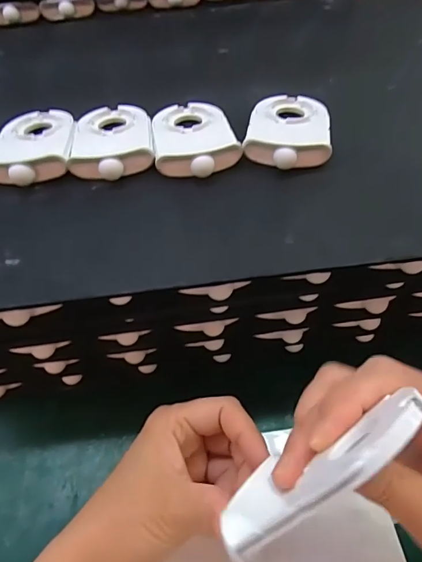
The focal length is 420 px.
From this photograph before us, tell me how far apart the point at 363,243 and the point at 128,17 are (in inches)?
15.50

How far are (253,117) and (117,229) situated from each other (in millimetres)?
140

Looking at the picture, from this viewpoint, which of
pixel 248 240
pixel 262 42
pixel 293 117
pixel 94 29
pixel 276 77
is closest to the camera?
pixel 248 240

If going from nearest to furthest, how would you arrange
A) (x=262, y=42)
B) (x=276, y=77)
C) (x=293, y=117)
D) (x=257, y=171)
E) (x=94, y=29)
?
(x=257, y=171)
(x=293, y=117)
(x=276, y=77)
(x=262, y=42)
(x=94, y=29)

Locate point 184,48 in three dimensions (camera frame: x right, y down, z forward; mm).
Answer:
(-25, -220, 401)

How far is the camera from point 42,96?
356 mm

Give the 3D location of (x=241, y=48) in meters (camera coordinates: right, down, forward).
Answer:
(0.029, -0.218, 0.397)

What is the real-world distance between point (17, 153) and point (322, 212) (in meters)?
0.216

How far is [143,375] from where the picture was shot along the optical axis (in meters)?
0.340

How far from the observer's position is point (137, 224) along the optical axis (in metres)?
0.258

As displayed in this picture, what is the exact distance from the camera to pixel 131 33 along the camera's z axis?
1.406ft

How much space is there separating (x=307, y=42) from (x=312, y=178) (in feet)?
0.664

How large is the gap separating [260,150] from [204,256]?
97 millimetres

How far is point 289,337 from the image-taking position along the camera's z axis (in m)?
0.320

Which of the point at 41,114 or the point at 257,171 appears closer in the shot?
the point at 257,171

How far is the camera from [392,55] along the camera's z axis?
0.385 meters

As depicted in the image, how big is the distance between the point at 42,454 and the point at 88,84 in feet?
0.994

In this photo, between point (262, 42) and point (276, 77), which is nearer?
point (276, 77)

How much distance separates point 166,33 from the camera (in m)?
0.423

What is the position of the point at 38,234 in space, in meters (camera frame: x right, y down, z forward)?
(-0.107, -0.029, 0.263)

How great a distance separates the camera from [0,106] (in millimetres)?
354

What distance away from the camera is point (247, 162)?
0.965 feet

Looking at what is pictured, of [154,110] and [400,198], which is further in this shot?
[154,110]
